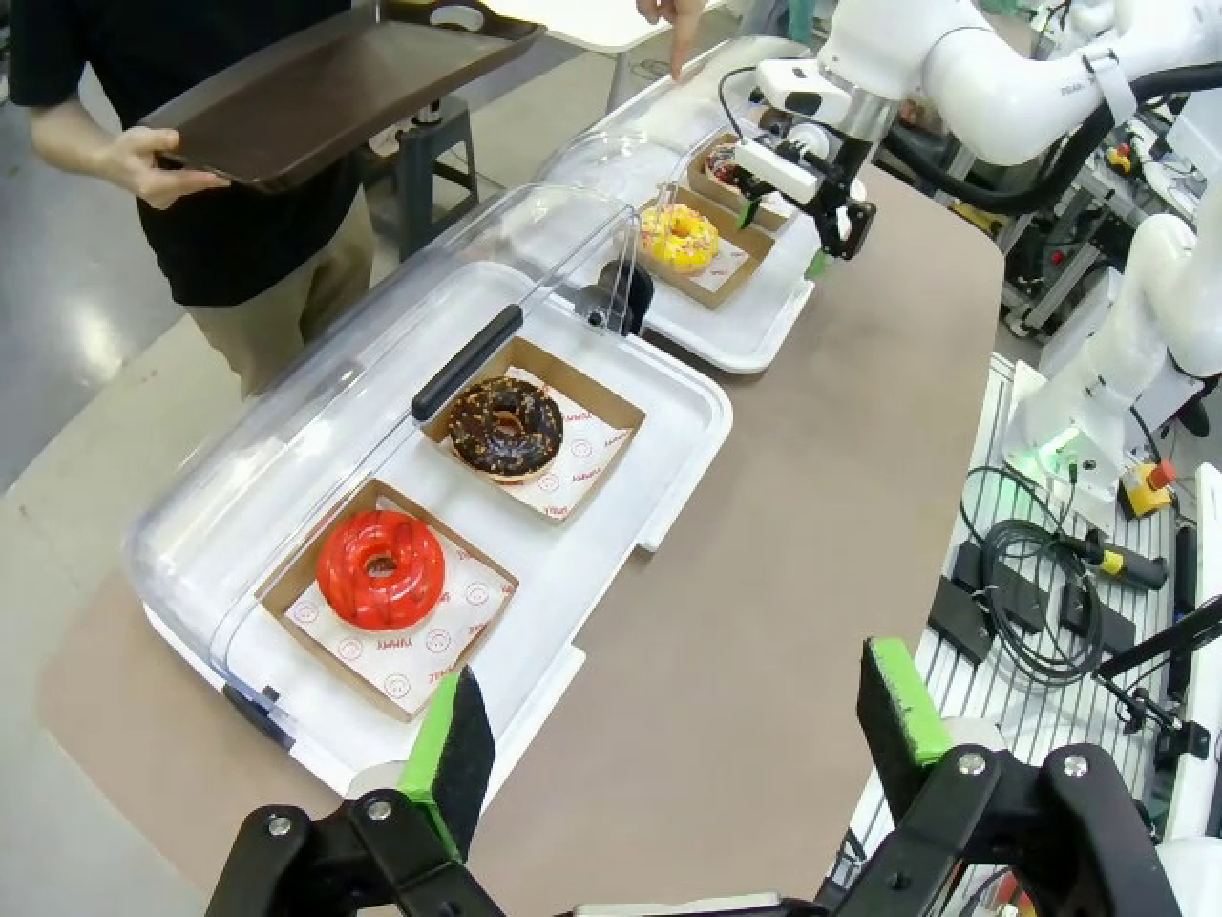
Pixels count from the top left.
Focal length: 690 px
1. camera to the round yellow donut @ x=680, y=239 distance pls
Measure in cm. No need to be exact.
71 cm
2. Tell me the width of the dark donut @ x=506, y=428 in the real world. Measure in cm. No need to be exact.
9 cm
3. What's the spatial distance between the round yellow donut @ x=680, y=239 and the dark donut @ x=506, y=428 in cm? No need to be exact.
31 cm
